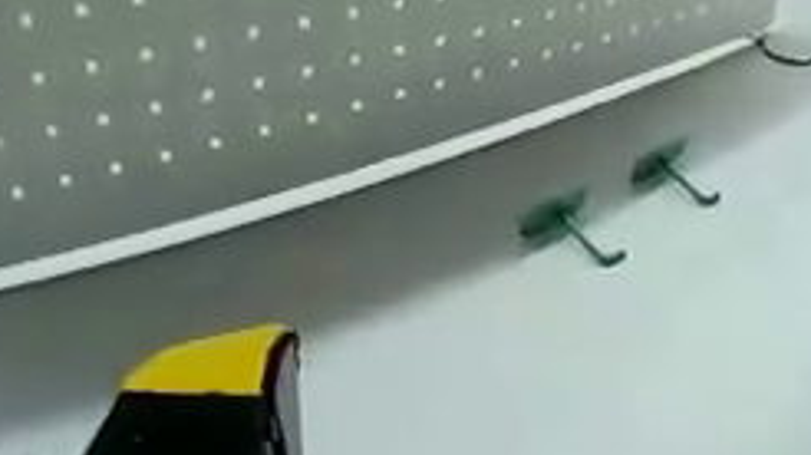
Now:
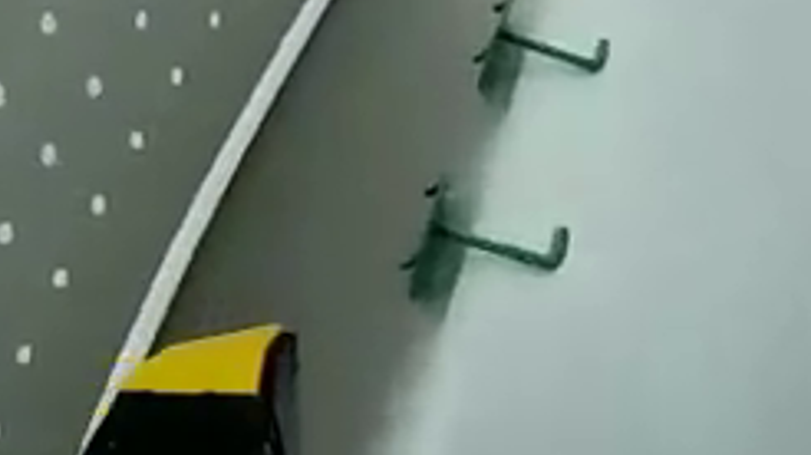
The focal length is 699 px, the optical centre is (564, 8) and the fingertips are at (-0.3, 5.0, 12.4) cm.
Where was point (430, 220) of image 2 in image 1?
[559, 206]
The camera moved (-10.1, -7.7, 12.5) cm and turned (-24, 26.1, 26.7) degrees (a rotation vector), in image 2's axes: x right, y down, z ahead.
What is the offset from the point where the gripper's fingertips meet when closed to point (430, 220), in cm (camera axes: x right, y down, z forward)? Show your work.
Same point in image 1: (559, 206)
Lens distortion: small
With the camera's turn undone = (559, 206) rotated by (24, -26.1, -26.7) degrees = (258, -24)
Shift in y = -24 − 220 = -244 px
Pixels from centre = -24 − 8 = -32 px
Depth = (focal length × move down − pixels from centre × move ahead) / shift = (699 × (-7.7) − (-32) × 12.5) / (-244) = (-5382.3 − (-400)) / (-244) = -4982.3 / (-244) = 20.4 cm
Right of the camera ≈ -4.1 cm
Down from the camera ≈ 6.5 cm
From the fingertips = (right, down, depth) − fingertips = (-4.1, 6.5, 20.4) − (-0.3, 5.0, 12.4) = (-3.8, 1.5, 8.0) cm
If I closed now, would that point be between the fingertips? no
